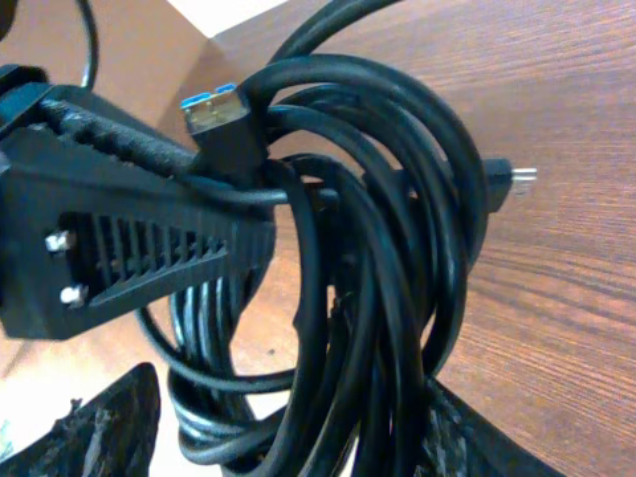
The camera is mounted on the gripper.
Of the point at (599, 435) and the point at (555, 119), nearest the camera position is the point at (599, 435).
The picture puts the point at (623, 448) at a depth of 7.6 inches.
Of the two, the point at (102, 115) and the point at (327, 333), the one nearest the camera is the point at (327, 333).
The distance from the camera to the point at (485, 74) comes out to 13.7 inches.
